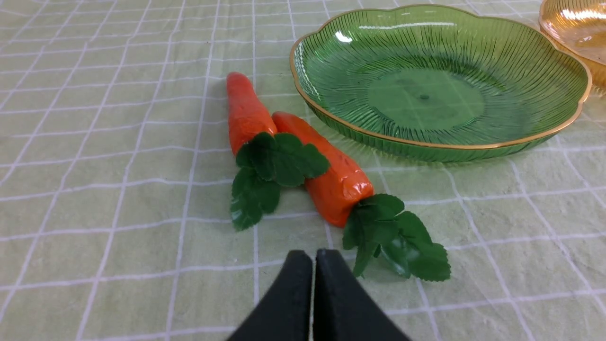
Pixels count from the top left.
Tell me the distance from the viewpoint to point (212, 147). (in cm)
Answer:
about 34.9 cm
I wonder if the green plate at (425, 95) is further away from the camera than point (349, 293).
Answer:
yes
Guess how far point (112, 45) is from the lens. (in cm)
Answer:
about 49.2 cm
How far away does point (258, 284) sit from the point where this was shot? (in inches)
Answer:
about 9.9 in
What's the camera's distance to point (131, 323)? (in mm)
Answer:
about 235 mm
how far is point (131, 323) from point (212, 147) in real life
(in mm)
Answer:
about 156 mm
